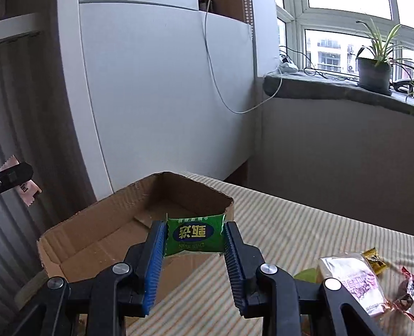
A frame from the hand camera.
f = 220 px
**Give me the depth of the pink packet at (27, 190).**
0.141 m

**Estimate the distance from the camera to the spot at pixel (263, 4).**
0.693 m

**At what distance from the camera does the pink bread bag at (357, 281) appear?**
0.188 m

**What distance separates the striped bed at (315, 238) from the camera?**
0.305 m

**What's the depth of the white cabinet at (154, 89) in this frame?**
0.404 m

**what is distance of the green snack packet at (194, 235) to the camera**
0.113 m

